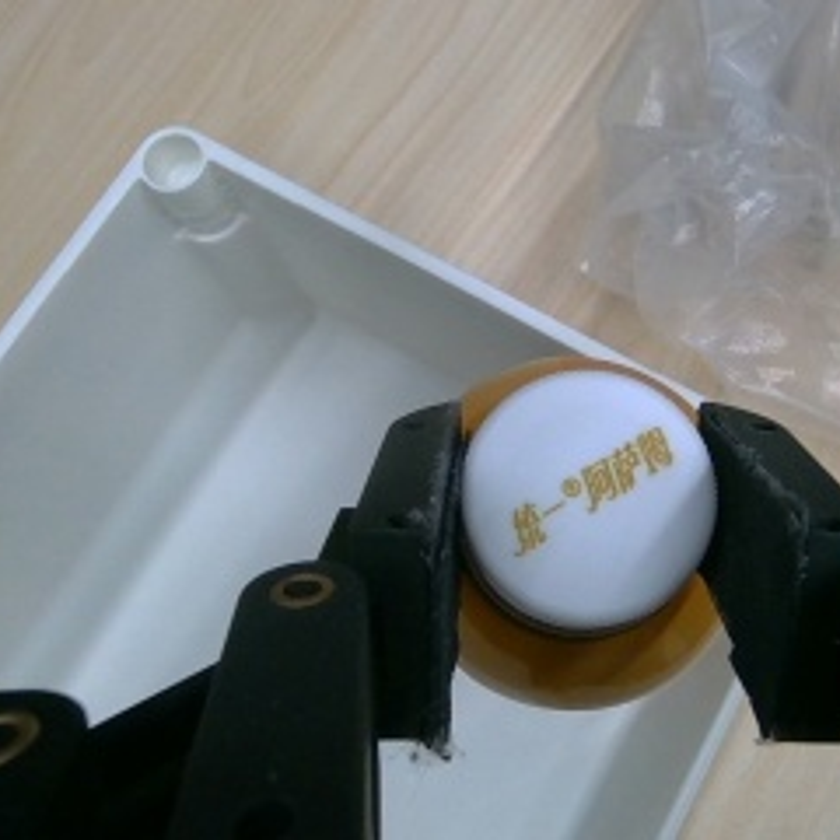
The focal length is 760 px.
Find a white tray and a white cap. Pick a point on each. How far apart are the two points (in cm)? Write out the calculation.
White tray: pixel (134, 463), depth ~ 25.1 cm
White cap: pixel (589, 481), depth ~ 9.2 cm
Offset in the image plane ~ 13.5 cm
Depth offset = 25.1 - 9.2 = 15.9 cm
Straight-line distance = sqrt(offset in the image plane**2 + depth offset**2) = sqrt(13.5**2 + 15.9**2) = 20.9 cm
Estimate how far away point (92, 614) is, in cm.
24.7
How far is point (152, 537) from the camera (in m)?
0.253
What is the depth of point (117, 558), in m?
0.250
